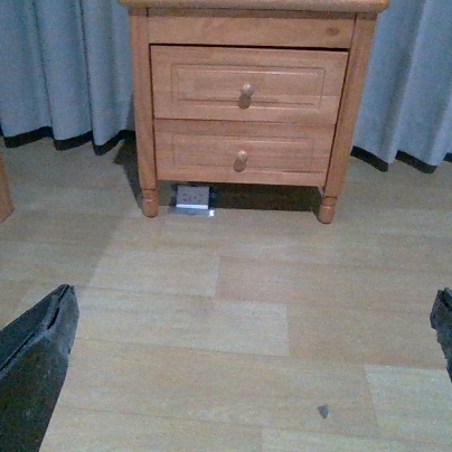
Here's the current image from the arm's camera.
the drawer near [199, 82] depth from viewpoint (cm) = 89.0
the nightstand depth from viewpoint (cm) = 87.3
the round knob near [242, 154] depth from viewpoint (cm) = 96.3
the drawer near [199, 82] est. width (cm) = 14.0
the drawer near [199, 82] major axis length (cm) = 37.5
